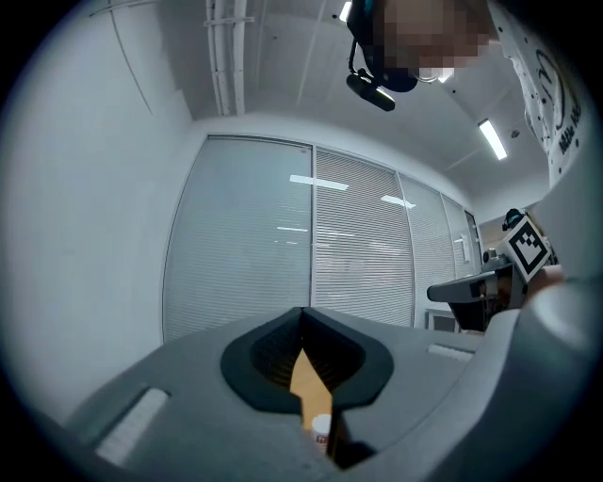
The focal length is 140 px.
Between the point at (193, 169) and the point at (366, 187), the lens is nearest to the point at (193, 169).
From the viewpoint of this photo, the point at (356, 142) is 1.59 metres away.
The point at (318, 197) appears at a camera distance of 1.22 metres.
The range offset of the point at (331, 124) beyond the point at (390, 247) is 0.31 metres.
